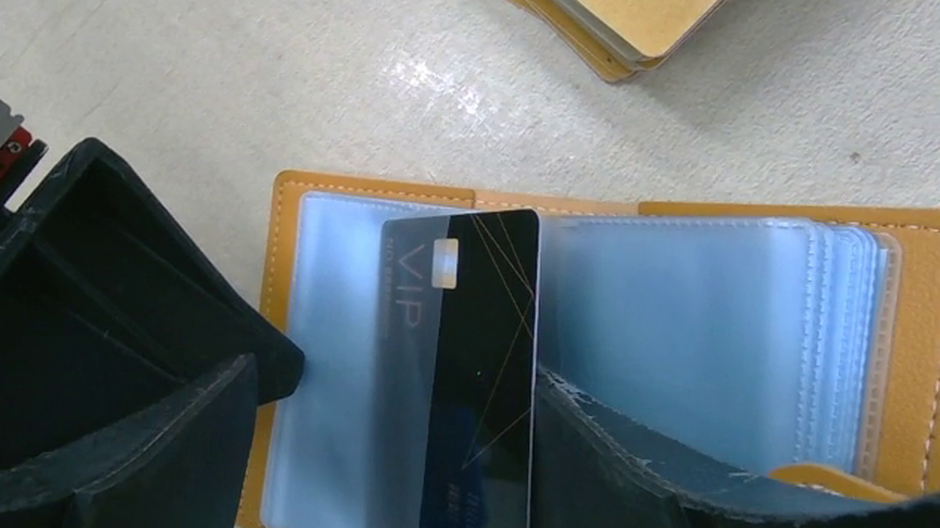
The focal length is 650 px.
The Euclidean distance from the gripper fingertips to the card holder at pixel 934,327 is 0.109 m.
